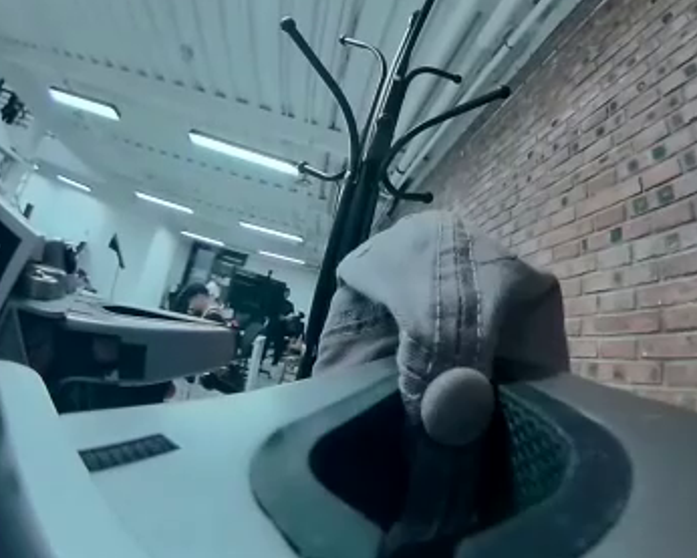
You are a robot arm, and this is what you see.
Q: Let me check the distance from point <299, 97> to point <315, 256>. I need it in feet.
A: 5.8 ft
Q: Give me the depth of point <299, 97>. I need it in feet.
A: 8.2 ft
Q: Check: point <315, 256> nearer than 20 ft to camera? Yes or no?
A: yes
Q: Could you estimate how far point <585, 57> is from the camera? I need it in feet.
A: 2.3 ft
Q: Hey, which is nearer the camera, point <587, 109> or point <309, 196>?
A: point <587, 109>
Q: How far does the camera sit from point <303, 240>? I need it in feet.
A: 11.9 ft
